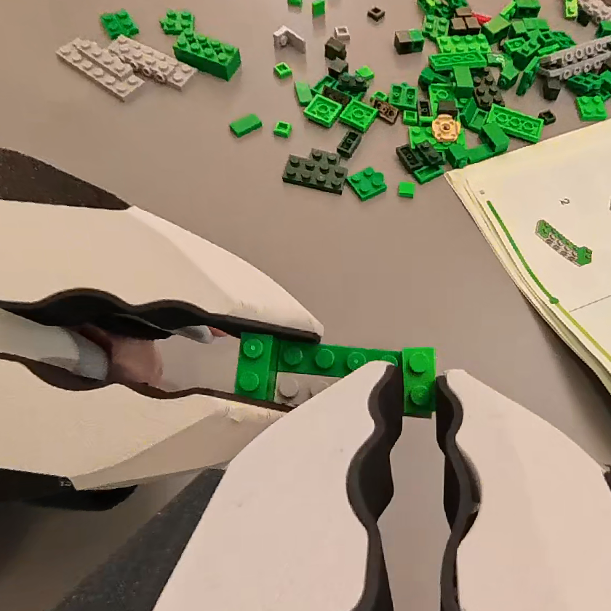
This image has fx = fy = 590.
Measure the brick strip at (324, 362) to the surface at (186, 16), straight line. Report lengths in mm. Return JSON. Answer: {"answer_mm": 310}
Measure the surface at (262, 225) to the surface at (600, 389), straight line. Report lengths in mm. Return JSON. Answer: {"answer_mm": 190}
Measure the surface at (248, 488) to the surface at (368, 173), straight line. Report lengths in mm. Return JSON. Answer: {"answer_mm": 265}
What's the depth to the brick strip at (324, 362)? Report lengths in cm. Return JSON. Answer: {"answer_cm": 14.7}
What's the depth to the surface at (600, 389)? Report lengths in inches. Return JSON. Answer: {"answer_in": 10.3}
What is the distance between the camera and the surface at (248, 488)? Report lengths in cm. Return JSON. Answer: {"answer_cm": 9.0}
